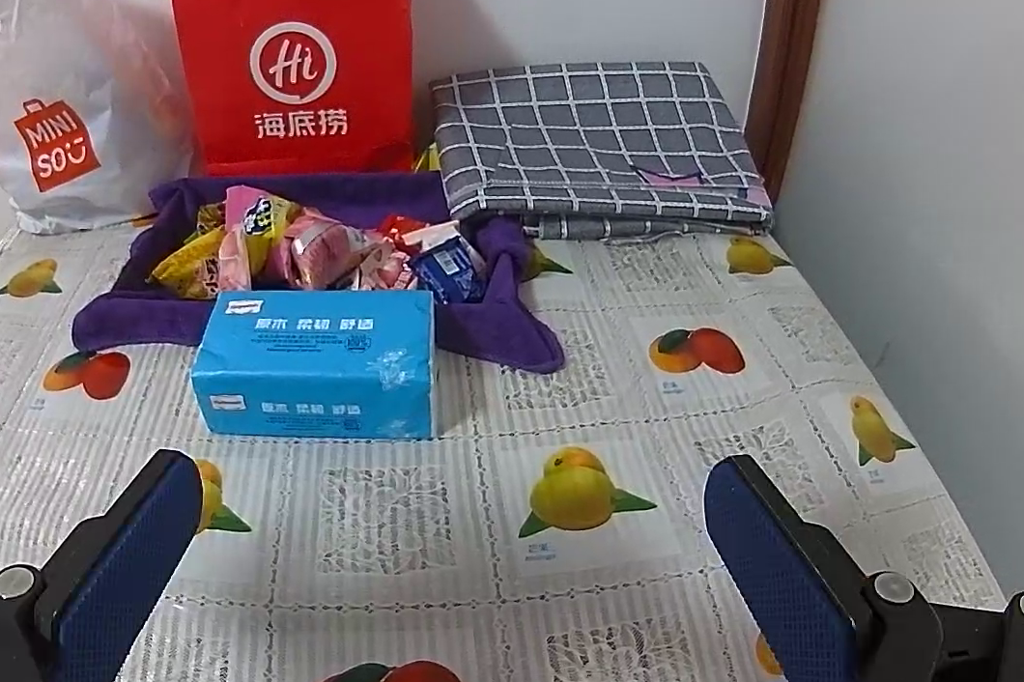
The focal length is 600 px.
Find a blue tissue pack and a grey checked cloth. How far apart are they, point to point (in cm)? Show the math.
Blue tissue pack: at (284, 362), depth ~ 35.3 cm
Grey checked cloth: at (574, 149), depth ~ 59.6 cm
Offset in the image plane ~ 29.5 cm
Depth offset = 59.6 - 35.3 = 24.3 cm
Total distance = sqrt(offset in the image plane**2 + depth offset**2) = sqrt(29.5**2 + 24.3**2) = 38.2 cm
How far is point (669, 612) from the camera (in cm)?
27.9
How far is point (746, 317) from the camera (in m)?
0.476
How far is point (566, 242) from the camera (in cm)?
55.6
